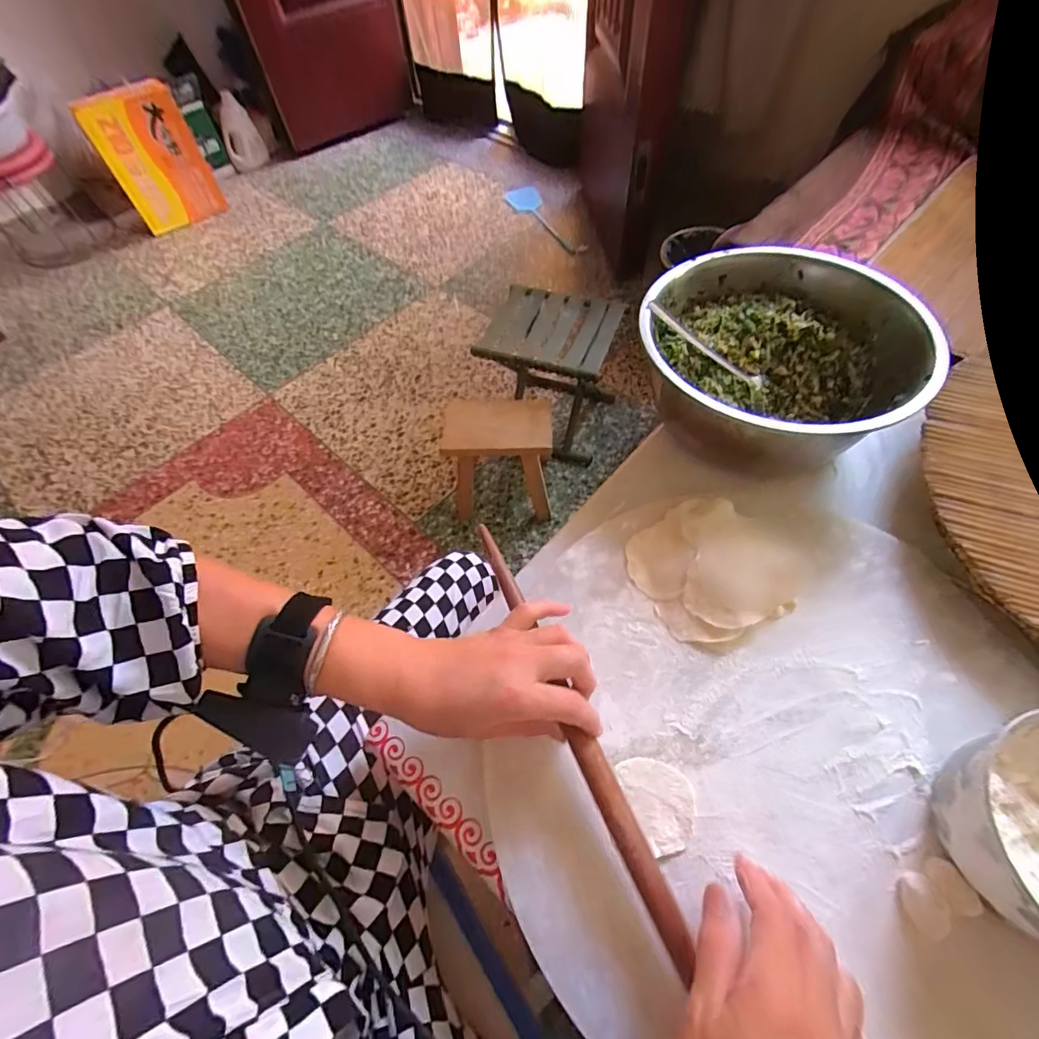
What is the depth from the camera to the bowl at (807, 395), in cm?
49.4
